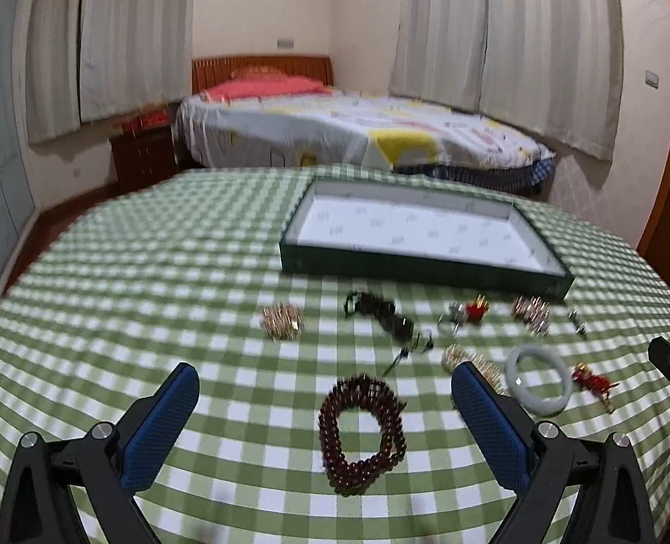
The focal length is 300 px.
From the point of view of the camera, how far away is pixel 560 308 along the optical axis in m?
0.28

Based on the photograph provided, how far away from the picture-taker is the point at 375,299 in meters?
0.26

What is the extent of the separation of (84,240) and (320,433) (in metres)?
0.45

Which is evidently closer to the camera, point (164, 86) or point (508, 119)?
point (508, 119)

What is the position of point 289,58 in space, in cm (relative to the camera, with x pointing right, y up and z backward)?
(-39.9, 195.4, -226.2)

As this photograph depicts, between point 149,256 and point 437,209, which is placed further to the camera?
point 437,209

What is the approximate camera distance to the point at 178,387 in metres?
0.09

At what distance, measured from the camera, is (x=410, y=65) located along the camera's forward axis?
5.929 ft

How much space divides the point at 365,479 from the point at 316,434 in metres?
0.04

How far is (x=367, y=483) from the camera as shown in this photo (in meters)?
0.14

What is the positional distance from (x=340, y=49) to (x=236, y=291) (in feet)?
9.87

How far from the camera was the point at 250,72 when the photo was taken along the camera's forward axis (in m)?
1.90

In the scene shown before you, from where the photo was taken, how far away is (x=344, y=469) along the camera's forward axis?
0.15 meters

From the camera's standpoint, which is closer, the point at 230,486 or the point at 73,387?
the point at 230,486

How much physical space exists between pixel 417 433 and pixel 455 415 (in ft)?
0.10

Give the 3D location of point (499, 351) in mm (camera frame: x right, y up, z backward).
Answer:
(142, -67, -229)

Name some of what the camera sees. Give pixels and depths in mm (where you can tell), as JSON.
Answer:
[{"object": "dark green tray", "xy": [425, 271], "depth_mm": 287}, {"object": "green checked tablecloth", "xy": [128, 283], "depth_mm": 277}, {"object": "dark red bead bracelet", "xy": [361, 434]}, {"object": "pale jade bangle", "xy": [539, 379]}, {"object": "gold brooch", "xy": [282, 321], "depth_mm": 247}, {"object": "dark bead strand", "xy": [383, 315]}]

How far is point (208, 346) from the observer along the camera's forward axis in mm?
222
